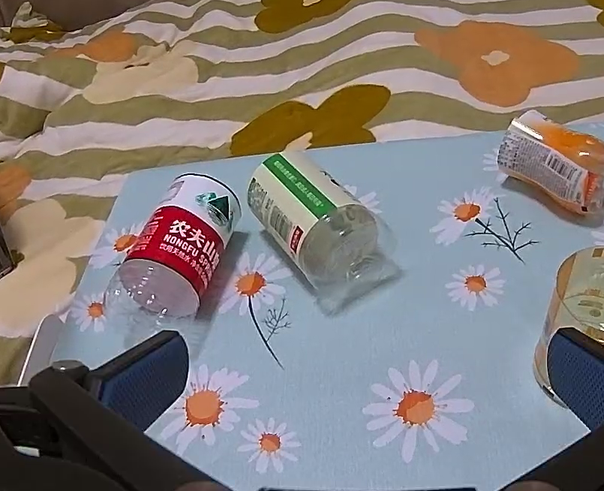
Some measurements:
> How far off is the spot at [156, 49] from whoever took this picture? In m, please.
Approximately 1.131m.
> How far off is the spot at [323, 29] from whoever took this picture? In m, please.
Approximately 1.056m.
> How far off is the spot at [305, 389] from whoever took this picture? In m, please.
Approximately 0.342m.
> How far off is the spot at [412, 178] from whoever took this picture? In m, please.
Approximately 0.458m.
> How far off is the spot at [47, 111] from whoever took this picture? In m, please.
Approximately 1.017m.
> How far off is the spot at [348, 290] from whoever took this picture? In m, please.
Approximately 0.389m.
